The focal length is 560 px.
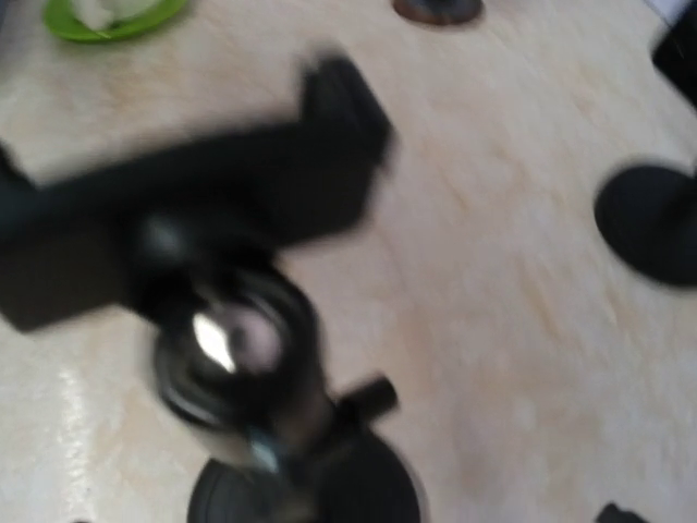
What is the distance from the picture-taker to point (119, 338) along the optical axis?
31.1cm

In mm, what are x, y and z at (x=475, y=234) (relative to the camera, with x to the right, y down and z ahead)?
(87, -18, 359)

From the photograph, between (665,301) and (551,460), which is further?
(665,301)

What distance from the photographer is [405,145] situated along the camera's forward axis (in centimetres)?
40.4

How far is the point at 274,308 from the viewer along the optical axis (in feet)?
0.256

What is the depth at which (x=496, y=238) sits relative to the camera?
14.12 inches

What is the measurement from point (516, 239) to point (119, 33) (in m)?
0.387

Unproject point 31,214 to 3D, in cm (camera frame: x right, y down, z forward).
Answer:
(-4.5, -0.7, 7.4)

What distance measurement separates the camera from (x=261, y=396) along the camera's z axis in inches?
2.87

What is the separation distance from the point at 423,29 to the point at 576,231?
251mm

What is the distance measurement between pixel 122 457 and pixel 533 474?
0.216 meters

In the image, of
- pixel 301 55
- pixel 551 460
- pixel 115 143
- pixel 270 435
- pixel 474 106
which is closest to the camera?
pixel 270 435

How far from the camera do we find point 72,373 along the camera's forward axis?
297mm

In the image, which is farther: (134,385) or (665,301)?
(665,301)

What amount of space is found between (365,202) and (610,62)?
0.484 metres

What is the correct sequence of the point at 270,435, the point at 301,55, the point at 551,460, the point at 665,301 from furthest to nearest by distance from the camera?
the point at 301,55 → the point at 665,301 → the point at 551,460 → the point at 270,435

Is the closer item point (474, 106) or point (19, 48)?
point (474, 106)

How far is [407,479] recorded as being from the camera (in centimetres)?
25.7

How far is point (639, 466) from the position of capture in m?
0.273

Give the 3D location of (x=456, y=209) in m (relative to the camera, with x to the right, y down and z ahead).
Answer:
(0.077, -0.035, 0.371)

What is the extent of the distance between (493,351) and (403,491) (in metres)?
0.101

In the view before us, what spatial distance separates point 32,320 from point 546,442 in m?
0.266

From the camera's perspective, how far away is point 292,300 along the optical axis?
0.262 feet
